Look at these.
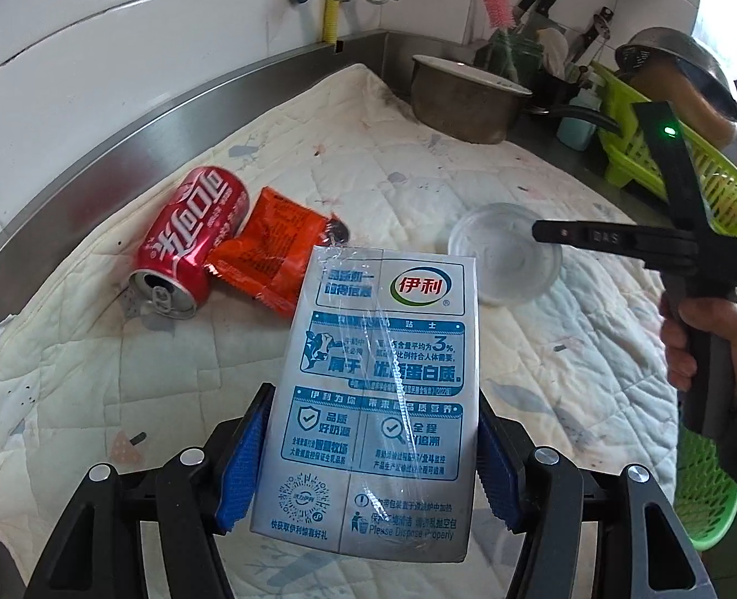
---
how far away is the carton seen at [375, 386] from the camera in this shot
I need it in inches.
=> 4.0 inches
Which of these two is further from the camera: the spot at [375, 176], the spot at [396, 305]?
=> The spot at [375, 176]
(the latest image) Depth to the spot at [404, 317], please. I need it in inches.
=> 4.4 inches
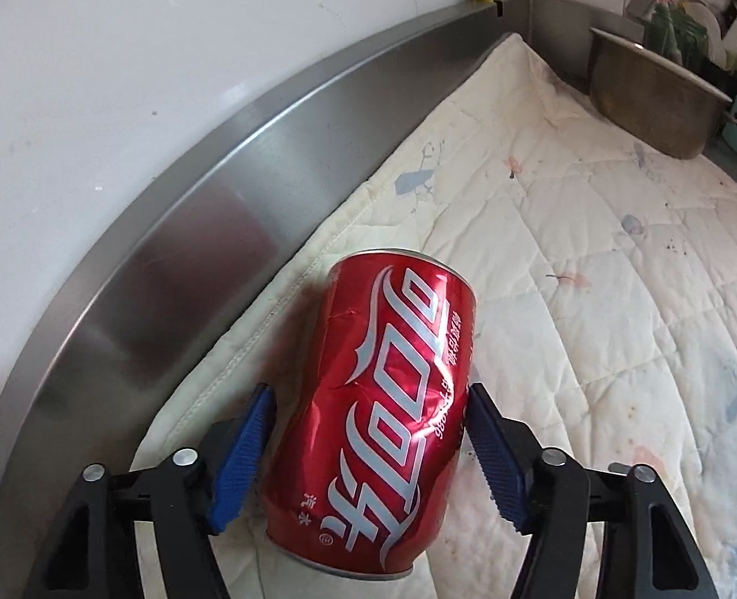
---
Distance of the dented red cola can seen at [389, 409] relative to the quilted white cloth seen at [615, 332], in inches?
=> 5.8 inches
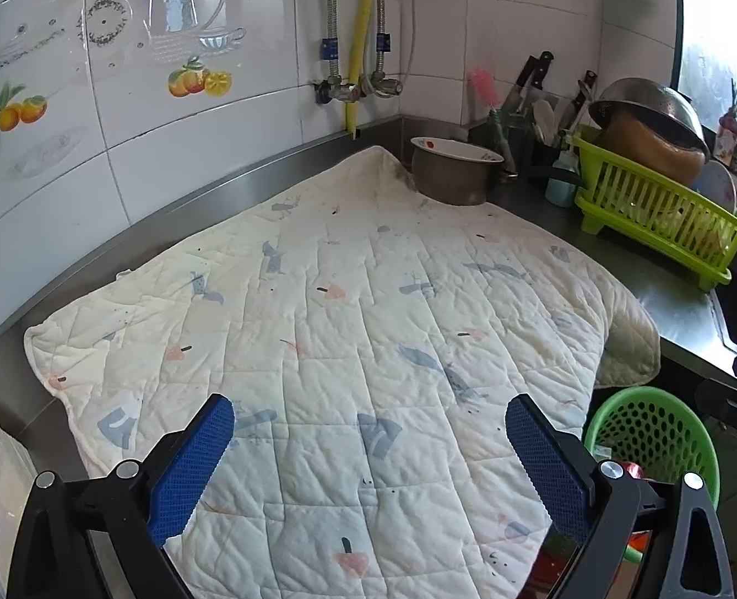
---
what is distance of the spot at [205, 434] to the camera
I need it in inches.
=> 3.6 inches
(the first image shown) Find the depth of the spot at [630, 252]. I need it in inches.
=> 5.8 inches
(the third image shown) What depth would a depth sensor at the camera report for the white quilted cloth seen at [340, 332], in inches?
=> 14.7 inches
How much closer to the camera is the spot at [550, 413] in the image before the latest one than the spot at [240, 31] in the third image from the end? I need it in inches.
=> 4.4 inches
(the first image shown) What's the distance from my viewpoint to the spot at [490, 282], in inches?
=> 10.1 inches
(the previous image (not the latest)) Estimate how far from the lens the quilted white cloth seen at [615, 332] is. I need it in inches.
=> 6.1 inches
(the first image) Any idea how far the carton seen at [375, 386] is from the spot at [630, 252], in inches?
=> 6.3 inches
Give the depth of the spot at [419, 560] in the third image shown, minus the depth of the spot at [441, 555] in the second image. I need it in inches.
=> 3.1 inches
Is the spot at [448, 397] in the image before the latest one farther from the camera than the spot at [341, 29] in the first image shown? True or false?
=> False
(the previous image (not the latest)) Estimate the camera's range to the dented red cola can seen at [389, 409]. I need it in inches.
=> 3.7 inches
